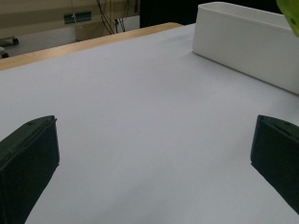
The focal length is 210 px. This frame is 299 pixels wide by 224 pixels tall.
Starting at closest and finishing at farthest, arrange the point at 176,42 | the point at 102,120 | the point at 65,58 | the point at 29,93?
1. the point at 102,120
2. the point at 29,93
3. the point at 65,58
4. the point at 176,42

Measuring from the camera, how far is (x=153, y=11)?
140.7 cm

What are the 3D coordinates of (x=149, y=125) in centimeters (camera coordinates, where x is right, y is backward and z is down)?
(-0.1, -26.6, 1.7)

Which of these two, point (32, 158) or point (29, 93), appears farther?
point (29, 93)

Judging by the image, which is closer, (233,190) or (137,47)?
(233,190)

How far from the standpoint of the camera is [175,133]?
0.852ft

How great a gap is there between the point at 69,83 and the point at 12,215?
0.942 ft

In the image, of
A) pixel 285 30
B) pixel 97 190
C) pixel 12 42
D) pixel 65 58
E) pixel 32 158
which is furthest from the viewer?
pixel 12 42

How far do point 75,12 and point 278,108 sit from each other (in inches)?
56.83

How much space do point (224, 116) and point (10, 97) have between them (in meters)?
0.302

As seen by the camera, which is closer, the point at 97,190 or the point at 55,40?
the point at 97,190

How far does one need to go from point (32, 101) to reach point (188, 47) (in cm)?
35.9

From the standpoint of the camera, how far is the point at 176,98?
1.054 feet

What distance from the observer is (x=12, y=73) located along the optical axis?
330 mm

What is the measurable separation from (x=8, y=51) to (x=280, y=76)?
2018 mm

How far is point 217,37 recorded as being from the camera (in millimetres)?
409

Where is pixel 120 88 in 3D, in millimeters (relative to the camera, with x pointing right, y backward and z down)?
(-46, -326, -36)

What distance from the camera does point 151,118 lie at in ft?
0.912

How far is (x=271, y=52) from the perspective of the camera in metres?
0.358

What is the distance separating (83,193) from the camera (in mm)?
183

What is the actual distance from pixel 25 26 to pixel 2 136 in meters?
1.296

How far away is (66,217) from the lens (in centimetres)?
16.5

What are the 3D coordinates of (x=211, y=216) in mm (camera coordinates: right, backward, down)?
(52, -183, 90)
